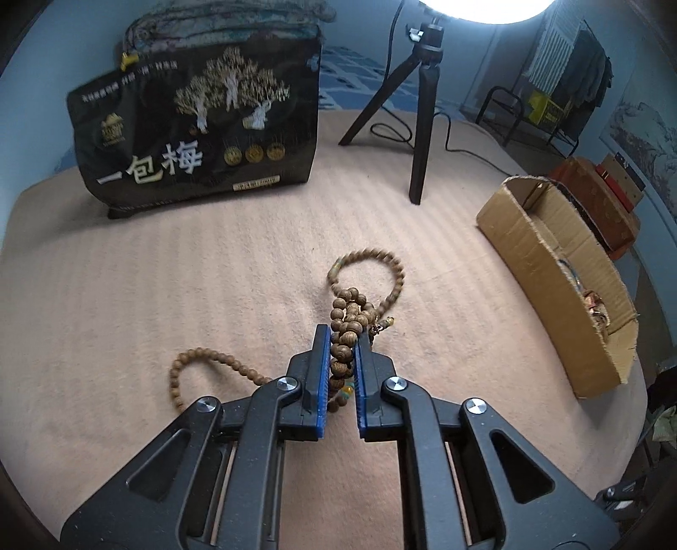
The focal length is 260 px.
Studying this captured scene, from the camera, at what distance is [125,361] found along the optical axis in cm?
12.9

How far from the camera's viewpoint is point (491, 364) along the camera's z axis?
17.9 cm

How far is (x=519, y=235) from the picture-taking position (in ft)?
0.694

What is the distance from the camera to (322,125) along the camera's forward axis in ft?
1.136

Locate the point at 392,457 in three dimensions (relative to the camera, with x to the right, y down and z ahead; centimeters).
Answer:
(3.4, 12.2, 13.2)

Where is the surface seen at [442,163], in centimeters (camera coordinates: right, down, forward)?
(15.4, -15.6, 34.8)

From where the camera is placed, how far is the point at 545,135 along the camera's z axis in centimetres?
185.9

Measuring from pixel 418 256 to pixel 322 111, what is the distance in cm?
30.5

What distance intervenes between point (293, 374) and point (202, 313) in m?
0.112

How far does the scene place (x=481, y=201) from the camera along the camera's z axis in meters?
0.309

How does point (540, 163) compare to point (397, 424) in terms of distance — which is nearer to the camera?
point (397, 424)

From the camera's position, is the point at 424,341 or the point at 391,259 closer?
the point at 424,341

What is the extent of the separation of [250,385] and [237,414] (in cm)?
8.7

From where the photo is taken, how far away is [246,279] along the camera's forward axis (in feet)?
0.614

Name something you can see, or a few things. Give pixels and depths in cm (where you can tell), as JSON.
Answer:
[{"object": "black tripod", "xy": [423, 110], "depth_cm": 22.8}, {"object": "black printed bag", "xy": [203, 140], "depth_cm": 18.4}, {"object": "cardboard box", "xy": [546, 271], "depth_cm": 19.0}, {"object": "long wooden bead necklace", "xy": [349, 315]}, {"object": "red box", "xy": [592, 191]}]

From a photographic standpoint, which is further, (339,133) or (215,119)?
(339,133)

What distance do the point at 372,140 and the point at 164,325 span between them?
1.117ft

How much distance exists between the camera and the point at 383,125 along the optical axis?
380 millimetres
